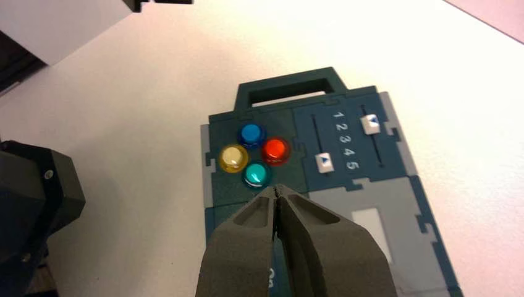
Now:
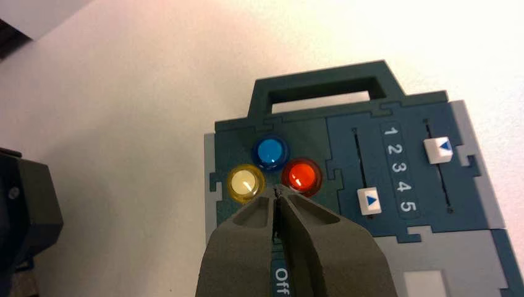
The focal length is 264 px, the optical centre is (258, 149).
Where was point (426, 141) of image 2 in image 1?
[361, 119]
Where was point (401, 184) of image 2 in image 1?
[346, 150]
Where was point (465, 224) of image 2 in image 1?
[392, 174]
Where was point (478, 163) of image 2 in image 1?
[399, 133]
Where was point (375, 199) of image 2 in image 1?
[327, 160]
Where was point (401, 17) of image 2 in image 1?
[351, 40]
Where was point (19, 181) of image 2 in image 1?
[53, 165]
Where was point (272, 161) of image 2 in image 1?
[253, 140]
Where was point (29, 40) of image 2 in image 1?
[46, 65]
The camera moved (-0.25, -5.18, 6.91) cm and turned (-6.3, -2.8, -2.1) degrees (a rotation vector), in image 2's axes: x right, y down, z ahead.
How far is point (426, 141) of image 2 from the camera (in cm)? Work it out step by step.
Same point in image 1: (361, 119)
Lens distortion: small
Corrected for the turn = (361, 119) rotated by (6.3, 2.8, 2.1) degrees = (380, 92)
Disparity in y = 92 - 141 = -49 px
Pixels from centre = 92 - 149 = -57 px
Depth = (focal length * move down - pixels from centre * move ahead) / disparity = (264 * (-5.18) - (-57) * 6.91) / (-49) = (-1367.52 - (-393.87)) / (-49) = -973.65 / (-49) = 19.9 cm
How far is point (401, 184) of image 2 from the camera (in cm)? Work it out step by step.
Same point in image 1: (346, 150)
Lens distortion: small
Corrected for the turn = (346, 150) rotated by (6.3, 2.8, 2.1) degrees = (362, 124)
Disparity in y = 124 - 184 = -60 px
Pixels from centre = 124 - 149 = -25 px
Depth = (focal length * move down - pixels from centre * move ahead) / disparity = (264 * (-5.18) - (-25) * 6.91) / (-60) = (-1367.52 - (-172.75)) / (-60) = -1194.77 / (-60) = 19.9 cm
